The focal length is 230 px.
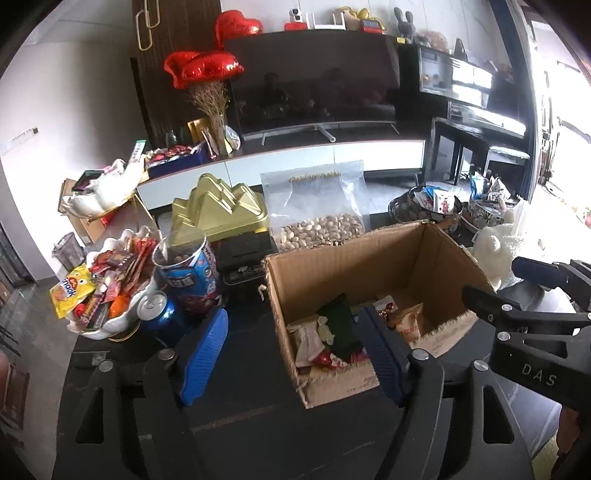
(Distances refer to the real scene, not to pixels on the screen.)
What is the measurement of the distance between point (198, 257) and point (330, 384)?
24.3 cm

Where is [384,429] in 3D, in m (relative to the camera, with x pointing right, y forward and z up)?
(0.119, 0.208, -0.232)

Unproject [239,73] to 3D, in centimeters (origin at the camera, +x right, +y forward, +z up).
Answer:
(-33.6, 108.5, 112.4)

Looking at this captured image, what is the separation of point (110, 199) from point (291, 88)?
136.5 centimetres

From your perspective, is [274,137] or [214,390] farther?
[274,137]

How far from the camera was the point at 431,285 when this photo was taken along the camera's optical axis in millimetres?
297

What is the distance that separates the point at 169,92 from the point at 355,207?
5.146 feet

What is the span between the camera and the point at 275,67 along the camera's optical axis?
3.562ft

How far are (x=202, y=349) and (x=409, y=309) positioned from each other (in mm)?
299

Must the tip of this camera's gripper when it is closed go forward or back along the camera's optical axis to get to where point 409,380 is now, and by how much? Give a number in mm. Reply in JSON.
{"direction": "back", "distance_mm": 68}

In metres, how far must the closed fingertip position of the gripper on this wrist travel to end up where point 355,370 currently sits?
0.087

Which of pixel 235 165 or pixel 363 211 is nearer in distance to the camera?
pixel 363 211

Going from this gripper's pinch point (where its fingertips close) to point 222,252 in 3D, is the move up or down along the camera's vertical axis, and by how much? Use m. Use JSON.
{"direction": "up", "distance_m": 0.032}

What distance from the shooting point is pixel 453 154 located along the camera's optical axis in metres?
1.424

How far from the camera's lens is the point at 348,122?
138.5 centimetres

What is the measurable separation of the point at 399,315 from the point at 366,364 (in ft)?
0.558

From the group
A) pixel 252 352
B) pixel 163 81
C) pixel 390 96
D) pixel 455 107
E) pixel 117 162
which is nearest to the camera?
pixel 252 352

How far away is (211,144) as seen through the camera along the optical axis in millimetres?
1243

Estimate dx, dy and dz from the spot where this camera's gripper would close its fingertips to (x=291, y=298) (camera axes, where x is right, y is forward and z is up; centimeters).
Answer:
(-0.2, 17.8, -3.1)

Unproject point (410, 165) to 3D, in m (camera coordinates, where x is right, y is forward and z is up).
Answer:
(0.808, 1.329, 0.590)

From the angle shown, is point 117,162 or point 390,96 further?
point 390,96

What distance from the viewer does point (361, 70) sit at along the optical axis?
1127 millimetres

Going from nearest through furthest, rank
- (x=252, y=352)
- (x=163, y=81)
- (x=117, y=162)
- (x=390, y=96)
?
(x=252, y=352), (x=117, y=162), (x=163, y=81), (x=390, y=96)

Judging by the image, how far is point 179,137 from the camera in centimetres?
133.0

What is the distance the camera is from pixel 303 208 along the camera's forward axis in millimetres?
451

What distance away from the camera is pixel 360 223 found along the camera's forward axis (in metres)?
0.479

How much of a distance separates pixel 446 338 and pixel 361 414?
0.149m
